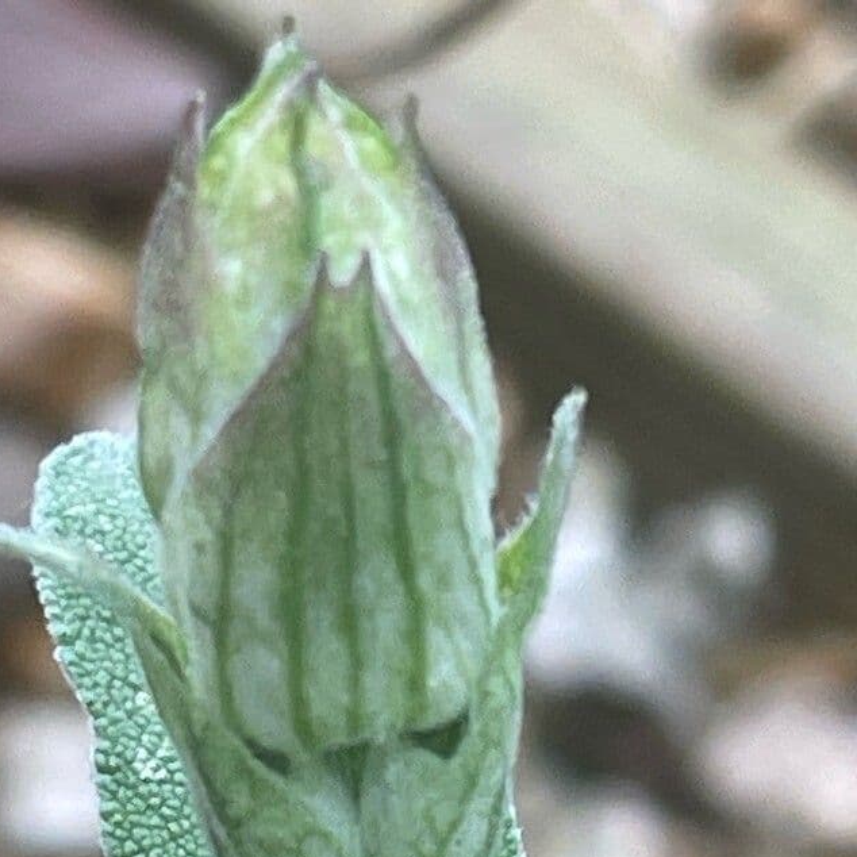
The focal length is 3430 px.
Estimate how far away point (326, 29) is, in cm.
19.2
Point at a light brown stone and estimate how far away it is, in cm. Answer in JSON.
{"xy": [35, 314], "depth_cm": 17.6}
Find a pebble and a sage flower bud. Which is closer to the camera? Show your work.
Pebble: pixel (645, 595), depth: about 17.2 cm
Sage flower bud: pixel (333, 512), depth: about 7.0 cm
Compare the depths: 7.0 < 17.2
Closer: sage flower bud
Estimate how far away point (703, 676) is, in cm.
16.8
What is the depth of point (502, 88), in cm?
18.6
